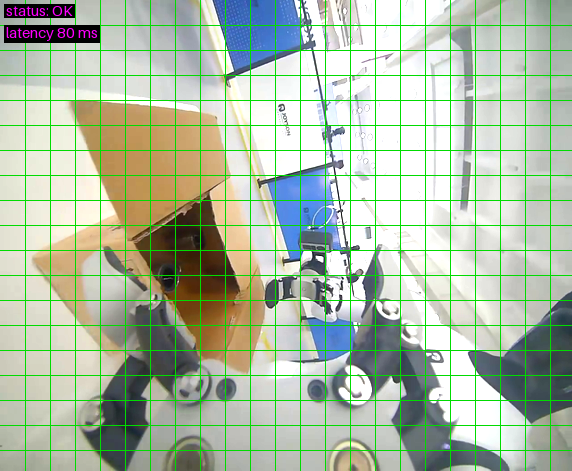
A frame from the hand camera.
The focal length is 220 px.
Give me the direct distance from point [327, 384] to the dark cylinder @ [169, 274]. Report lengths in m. 0.37
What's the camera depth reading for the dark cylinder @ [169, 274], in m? 0.37
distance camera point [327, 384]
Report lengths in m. 0.06
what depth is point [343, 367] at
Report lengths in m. 0.06
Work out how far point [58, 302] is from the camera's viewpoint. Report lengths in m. 0.26
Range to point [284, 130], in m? 2.81
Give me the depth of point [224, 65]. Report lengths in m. 2.58
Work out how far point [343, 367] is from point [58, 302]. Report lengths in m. 0.36
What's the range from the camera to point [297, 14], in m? 2.20
